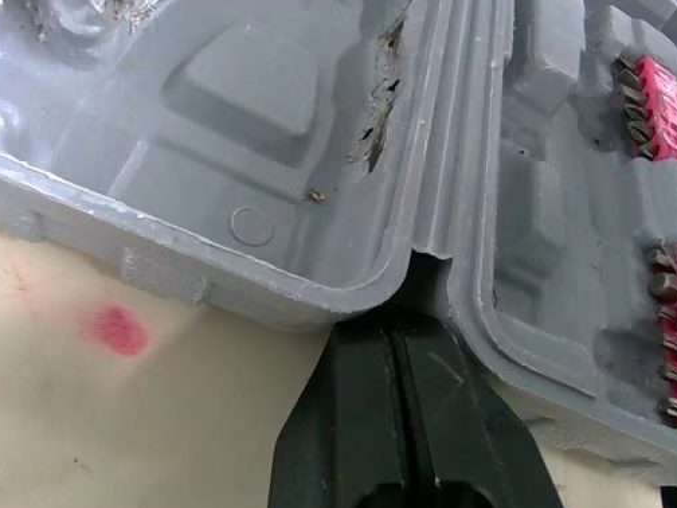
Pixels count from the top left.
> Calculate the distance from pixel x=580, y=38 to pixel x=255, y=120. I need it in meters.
0.116m
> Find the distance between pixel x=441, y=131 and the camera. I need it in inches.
4.2in
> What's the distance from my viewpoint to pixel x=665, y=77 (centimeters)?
18.7cm
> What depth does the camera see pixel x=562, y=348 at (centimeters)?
9.1cm
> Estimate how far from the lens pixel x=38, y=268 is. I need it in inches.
3.5in
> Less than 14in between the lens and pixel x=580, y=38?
Yes
